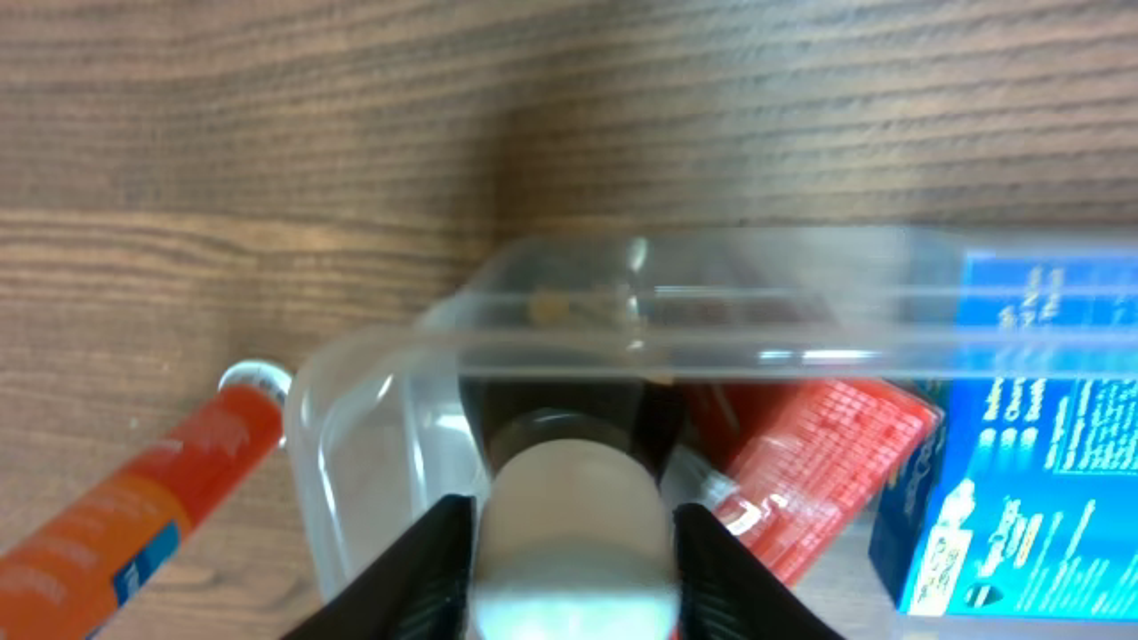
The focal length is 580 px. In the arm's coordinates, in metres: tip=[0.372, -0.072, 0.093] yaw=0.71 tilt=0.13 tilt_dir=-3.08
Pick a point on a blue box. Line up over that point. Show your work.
Blue box: pixel (1005, 530)
Where the gripper would land: (566, 526)
Offset right in the picture ≈ 0.116 m
Offset up in the picture ≈ -0.044 m
Picture right, in the arm's axes = (cos(yaw), sin(yaw)) = (cos(0.71), sin(0.71)) = (0.758, 0.652)
Picture up, in the arm's axes = (-sin(yaw), cos(yaw)) = (-0.652, 0.758)
Move = offset right × picture right + offset up × picture up = 0.116 × (0.758, 0.652) + (-0.044) × (-0.652, 0.758) = (0.117, 0.042) m
Target = tip + move = (0.372, -0.072) + (0.117, 0.042) = (0.489, -0.030) m
Distance to move = √(0.117² + 0.042²) = 0.124 m
Lined up before the move (within 0.02 m)? 0.124 ≥ 0.02, so no
